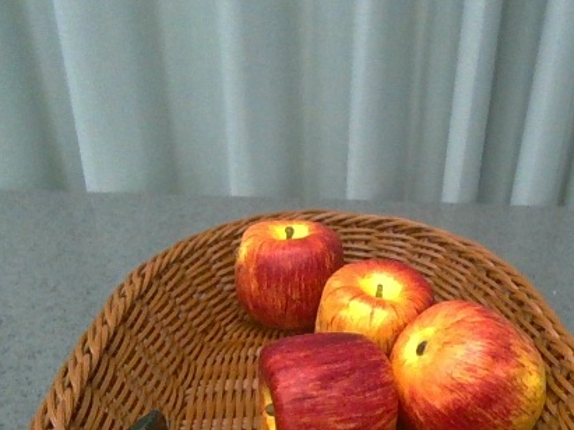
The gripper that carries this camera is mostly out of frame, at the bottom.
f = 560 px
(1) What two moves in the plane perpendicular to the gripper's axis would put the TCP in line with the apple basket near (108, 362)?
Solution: 12.1 cm to the left and 8.9 cm down
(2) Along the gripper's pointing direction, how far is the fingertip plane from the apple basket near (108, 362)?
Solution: 13.8 cm
